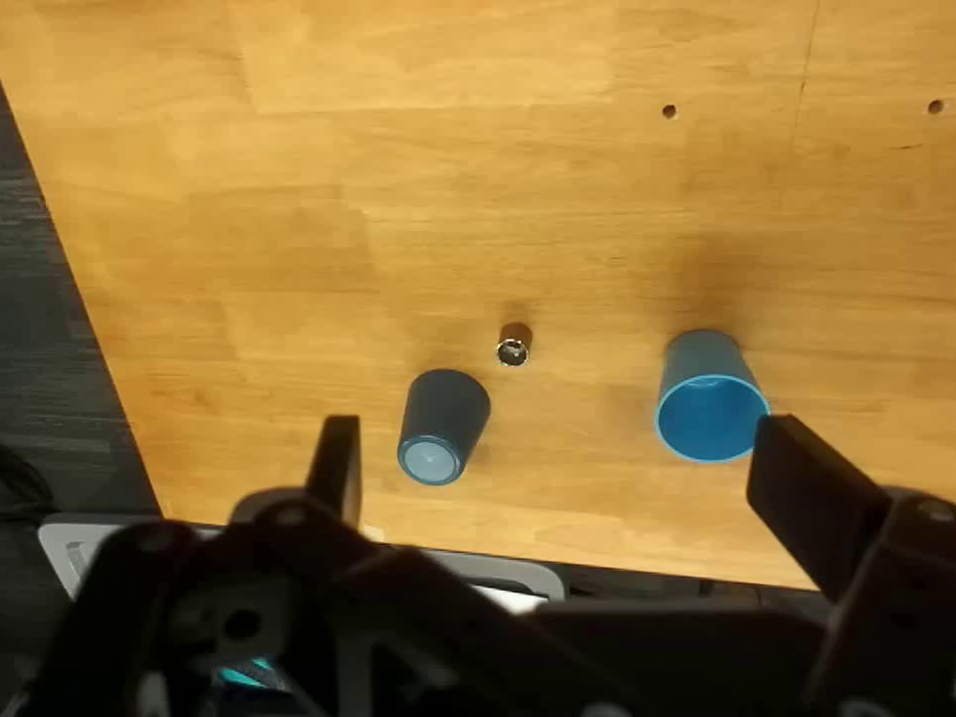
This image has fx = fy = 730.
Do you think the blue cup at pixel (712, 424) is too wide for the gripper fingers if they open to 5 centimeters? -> Yes.
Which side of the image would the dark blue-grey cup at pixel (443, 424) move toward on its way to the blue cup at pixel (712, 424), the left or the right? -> Right.
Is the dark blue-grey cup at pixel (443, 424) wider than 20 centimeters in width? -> No.
